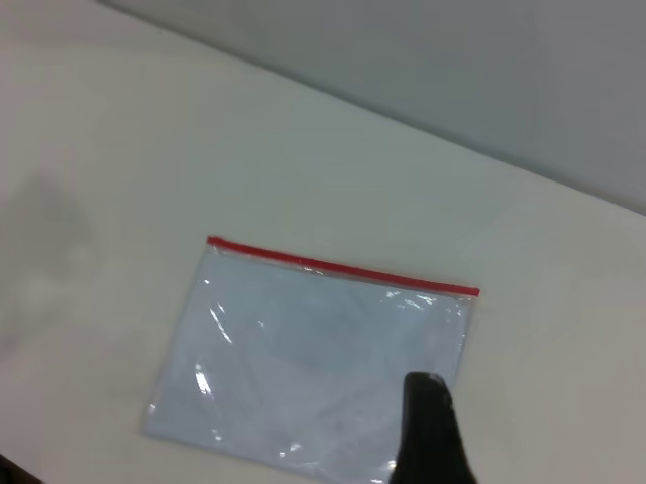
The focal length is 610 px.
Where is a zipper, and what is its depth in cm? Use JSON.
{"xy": [343, 268], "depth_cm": 71.4}
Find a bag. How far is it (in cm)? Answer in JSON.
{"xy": [314, 353], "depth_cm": 67.6}
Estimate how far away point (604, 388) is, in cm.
63.0
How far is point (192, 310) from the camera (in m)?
0.714
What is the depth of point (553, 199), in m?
0.727
